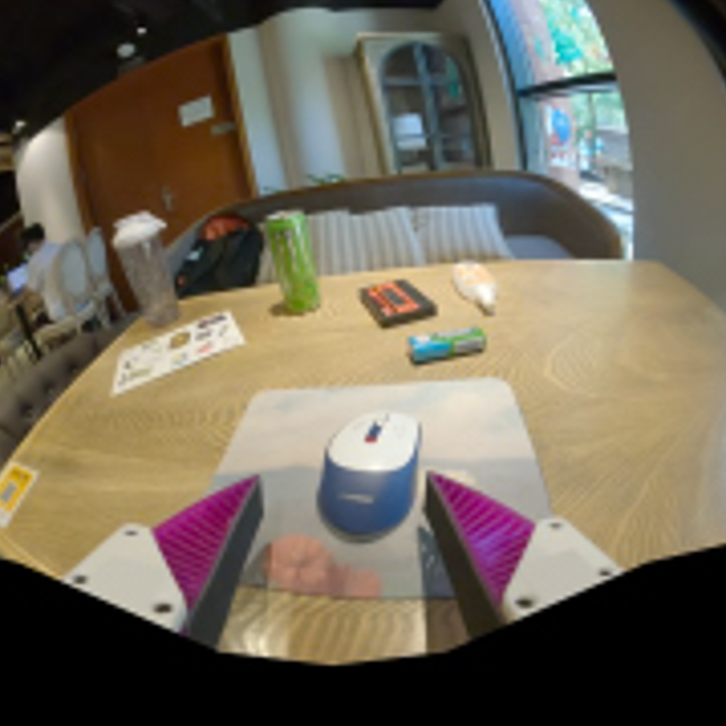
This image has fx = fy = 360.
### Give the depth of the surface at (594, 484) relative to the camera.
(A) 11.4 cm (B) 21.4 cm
B

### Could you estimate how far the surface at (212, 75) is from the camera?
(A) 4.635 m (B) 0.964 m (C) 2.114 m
C

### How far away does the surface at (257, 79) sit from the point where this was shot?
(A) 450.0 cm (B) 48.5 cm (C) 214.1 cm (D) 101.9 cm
C

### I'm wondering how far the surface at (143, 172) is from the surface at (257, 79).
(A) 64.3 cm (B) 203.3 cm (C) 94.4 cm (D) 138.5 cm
D

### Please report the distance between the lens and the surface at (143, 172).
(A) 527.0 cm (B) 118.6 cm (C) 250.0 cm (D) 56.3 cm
C

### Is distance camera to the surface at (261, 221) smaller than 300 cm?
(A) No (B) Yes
B

